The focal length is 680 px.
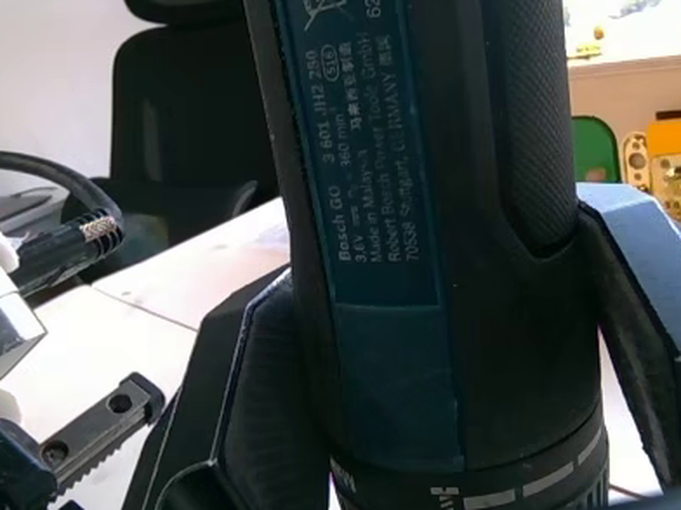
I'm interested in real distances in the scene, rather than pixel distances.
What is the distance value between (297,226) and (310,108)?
0.54 inches

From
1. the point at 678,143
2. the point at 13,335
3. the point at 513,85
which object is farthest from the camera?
the point at 678,143

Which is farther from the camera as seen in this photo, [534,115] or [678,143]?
[678,143]

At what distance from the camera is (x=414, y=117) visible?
0.07 m

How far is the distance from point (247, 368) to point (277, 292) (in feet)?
0.05

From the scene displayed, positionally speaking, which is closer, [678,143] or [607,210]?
[607,210]

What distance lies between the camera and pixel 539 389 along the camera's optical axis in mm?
75

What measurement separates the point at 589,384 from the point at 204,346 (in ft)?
0.15

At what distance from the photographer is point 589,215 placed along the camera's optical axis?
7.6cm

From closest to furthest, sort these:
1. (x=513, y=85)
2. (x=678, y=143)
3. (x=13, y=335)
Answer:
(x=513, y=85), (x=13, y=335), (x=678, y=143)

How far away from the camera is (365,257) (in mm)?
71

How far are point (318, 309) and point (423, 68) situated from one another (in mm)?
29

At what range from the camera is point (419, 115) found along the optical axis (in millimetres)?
64

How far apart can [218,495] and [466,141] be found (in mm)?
41

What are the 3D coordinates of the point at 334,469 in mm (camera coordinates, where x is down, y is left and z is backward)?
(26, 1, -85)

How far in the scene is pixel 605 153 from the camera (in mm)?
390

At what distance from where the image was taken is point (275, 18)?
0.07m

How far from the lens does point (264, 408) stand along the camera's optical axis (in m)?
0.07

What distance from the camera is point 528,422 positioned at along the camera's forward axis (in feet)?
0.25

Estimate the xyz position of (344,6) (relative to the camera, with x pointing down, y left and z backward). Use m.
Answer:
(-0.023, 0.000, -0.063)

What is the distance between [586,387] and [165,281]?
1.834 feet

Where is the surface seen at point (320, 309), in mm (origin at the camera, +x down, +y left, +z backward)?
(6, 2, -76)

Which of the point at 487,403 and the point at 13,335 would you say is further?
the point at 13,335
